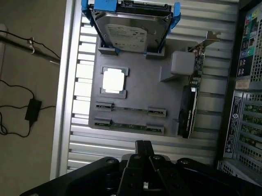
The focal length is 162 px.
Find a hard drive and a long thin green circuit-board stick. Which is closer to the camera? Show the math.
Hard drive: pixel (131, 32), depth ≈ 23.8 cm
Long thin green circuit-board stick: pixel (129, 125), depth ≈ 34.5 cm
Depths: 23.8 < 34.5
Answer: hard drive
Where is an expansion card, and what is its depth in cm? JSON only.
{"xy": [190, 106], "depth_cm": 26.9}
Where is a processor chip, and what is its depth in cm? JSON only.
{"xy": [114, 80], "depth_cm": 32.9}
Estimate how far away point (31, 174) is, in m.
1.270
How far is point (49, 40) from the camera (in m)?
1.200
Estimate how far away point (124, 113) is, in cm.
34.6
